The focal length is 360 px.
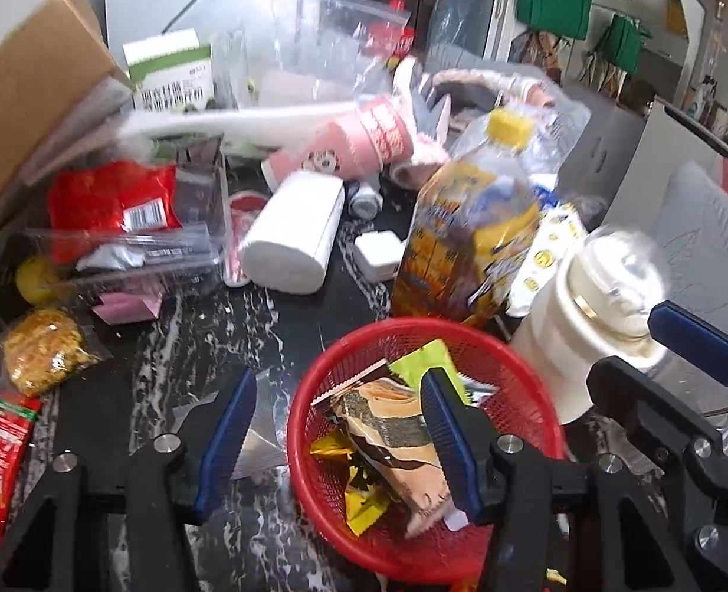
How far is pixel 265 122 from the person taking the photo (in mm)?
304

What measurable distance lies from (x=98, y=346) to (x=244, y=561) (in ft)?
0.708

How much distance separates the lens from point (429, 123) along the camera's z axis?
478mm

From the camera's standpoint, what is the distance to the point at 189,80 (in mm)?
411

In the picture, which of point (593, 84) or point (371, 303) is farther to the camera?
point (593, 84)

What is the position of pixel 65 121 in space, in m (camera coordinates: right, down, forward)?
(-0.217, -0.126, 0.174)

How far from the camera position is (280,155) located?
398 mm

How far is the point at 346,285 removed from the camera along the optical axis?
357 millimetres

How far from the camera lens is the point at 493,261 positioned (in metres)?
0.230

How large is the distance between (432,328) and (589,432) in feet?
0.625

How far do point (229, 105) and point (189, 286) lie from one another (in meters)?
0.324

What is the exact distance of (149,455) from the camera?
2.62 inches

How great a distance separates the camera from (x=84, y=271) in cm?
26.2

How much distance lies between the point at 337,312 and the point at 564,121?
42.4 cm

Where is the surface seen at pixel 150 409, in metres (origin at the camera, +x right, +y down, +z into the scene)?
(-0.162, 0.090, 0.234)

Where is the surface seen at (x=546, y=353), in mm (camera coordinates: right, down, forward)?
(128, 41, 228)

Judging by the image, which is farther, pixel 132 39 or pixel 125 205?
pixel 132 39

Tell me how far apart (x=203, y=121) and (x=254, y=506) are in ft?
1.028

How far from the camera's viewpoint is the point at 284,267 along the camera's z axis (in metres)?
0.314

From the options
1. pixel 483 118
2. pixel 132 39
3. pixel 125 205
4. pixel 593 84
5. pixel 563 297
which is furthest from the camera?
pixel 593 84

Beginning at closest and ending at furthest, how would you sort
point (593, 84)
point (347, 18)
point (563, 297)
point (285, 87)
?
point (563, 297) → point (347, 18) → point (285, 87) → point (593, 84)

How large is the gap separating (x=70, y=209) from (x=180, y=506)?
12.85 inches

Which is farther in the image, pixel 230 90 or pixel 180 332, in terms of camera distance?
pixel 230 90
